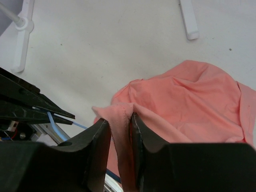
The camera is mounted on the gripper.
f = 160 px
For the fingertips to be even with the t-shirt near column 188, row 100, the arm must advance 0.173 metres.
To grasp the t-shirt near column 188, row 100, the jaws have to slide right.
